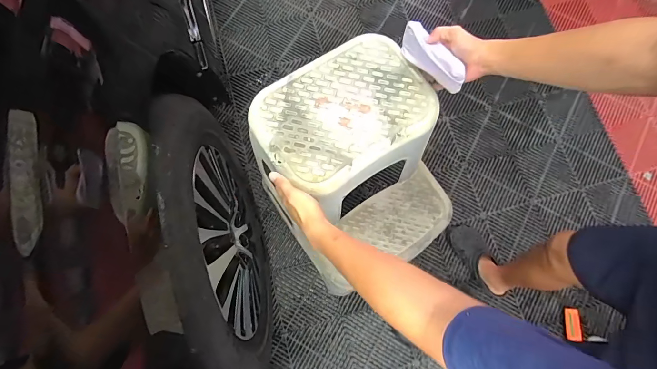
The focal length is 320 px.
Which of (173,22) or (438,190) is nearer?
(438,190)

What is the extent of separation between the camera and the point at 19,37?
119.7 cm

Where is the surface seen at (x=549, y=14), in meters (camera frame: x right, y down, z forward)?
(0.965, -0.740, 1.381)

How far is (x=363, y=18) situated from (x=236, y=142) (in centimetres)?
78.5

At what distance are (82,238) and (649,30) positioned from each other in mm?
1229

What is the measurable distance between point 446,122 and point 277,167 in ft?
3.036

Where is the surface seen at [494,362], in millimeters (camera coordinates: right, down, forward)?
(120, 129, 229)

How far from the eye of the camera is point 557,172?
122.2 centimetres

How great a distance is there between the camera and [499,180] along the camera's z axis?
1.213 m

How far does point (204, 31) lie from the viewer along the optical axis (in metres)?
1.285

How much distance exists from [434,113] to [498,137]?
0.835 meters

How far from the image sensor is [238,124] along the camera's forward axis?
4.134 ft

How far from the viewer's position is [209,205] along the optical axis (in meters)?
0.645

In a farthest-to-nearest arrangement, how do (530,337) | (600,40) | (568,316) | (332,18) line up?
(332,18), (568,316), (600,40), (530,337)

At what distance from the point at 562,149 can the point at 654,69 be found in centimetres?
106.4

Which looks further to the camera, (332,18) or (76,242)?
(332,18)

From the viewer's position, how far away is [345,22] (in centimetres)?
138.9

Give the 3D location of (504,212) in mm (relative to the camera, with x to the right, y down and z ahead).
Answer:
(659, 104, 1185)

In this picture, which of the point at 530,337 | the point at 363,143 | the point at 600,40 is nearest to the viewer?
the point at 530,337

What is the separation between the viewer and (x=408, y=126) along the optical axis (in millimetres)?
582

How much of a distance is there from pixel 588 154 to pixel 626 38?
1114mm

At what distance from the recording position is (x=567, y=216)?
3.848 ft

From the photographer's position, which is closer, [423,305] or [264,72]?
[423,305]
